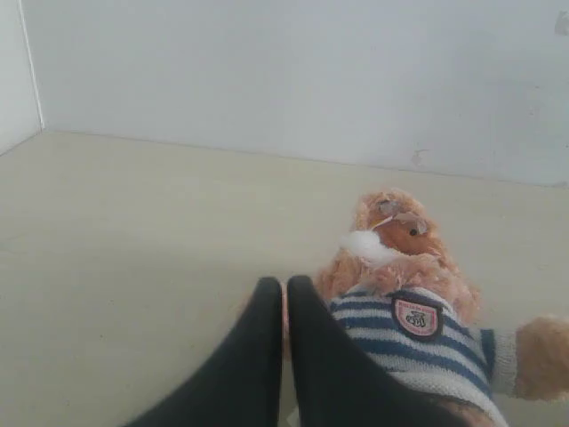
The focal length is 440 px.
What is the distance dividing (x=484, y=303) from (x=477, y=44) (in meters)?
0.326

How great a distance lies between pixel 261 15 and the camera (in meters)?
0.570

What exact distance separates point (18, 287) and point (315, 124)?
42.0 centimetres

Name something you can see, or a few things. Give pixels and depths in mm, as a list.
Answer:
- side wall (13,71): 623 mm

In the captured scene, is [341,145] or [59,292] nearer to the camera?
[59,292]

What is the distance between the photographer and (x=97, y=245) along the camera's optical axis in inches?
18.01

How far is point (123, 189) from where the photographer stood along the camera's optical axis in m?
0.564

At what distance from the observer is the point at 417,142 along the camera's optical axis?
0.640m

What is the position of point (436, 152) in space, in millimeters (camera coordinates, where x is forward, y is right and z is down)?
(645, 225, -61)

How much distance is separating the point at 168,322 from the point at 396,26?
0.442 metres

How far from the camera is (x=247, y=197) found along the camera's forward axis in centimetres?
57.4

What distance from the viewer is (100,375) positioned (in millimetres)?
322

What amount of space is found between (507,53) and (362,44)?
182 millimetres

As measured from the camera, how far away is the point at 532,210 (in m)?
0.603

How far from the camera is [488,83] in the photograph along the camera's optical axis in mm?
582

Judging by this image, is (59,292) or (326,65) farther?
(326,65)

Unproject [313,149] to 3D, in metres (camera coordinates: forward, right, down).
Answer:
(0.667, 0.047, -0.067)
